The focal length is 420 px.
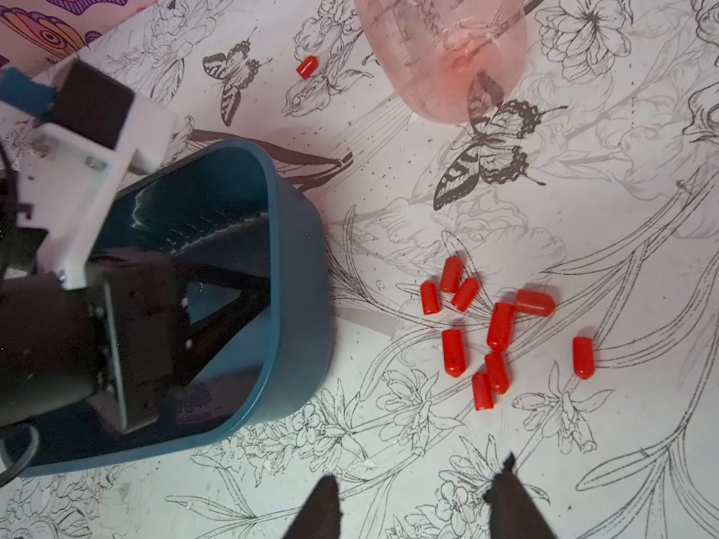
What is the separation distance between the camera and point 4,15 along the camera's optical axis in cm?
59.8

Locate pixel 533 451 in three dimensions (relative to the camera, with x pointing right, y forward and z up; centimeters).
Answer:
(8.4, 19.6, -8.2)

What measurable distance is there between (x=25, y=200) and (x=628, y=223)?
0.882ft

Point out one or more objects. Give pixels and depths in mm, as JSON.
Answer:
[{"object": "stray sleeve", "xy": [307, 65], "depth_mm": 347}, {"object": "pink spray bottle", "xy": [436, 20], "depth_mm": 196}]

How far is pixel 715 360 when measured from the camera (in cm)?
16.4

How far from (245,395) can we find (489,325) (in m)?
0.172

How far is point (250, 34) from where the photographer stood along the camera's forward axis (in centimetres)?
40.3

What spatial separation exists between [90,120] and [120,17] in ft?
1.657

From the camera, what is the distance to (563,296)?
0.669 ft

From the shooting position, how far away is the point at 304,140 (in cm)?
33.2

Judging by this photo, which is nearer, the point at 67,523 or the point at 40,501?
the point at 67,523

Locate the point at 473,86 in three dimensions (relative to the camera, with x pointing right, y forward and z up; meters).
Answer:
(0.065, 0.228, 0.096)

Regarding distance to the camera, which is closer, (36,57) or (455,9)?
(455,9)

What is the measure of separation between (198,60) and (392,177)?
27.5 centimetres

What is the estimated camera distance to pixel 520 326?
212mm

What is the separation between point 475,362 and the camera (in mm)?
220

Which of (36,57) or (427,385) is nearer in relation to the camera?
(427,385)

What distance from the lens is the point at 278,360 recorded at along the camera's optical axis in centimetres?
21.3
